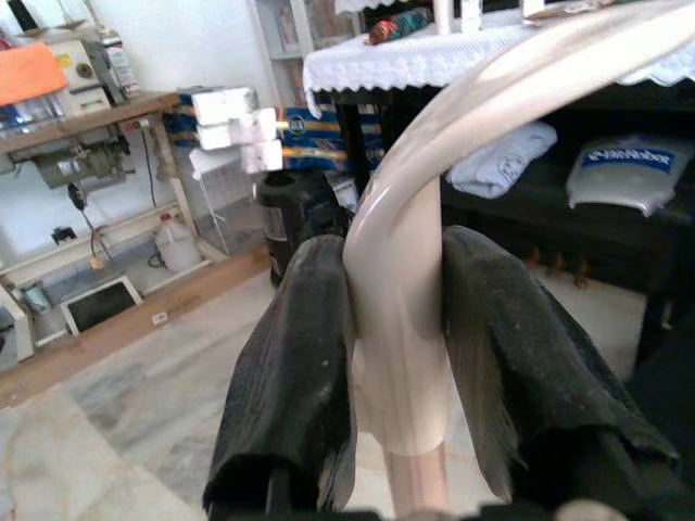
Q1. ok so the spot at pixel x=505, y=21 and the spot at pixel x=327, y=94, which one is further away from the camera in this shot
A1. spot at pixel x=327, y=94

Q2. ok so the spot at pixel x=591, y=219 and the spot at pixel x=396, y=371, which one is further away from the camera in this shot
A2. spot at pixel x=591, y=219

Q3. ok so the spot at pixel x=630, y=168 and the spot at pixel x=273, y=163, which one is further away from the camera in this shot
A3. spot at pixel x=273, y=163

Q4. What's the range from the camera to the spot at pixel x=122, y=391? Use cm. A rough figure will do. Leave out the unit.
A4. 126

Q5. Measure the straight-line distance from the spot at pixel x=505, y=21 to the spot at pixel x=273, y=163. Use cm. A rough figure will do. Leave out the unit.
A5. 75

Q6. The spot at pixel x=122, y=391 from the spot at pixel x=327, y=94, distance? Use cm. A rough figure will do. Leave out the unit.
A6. 106

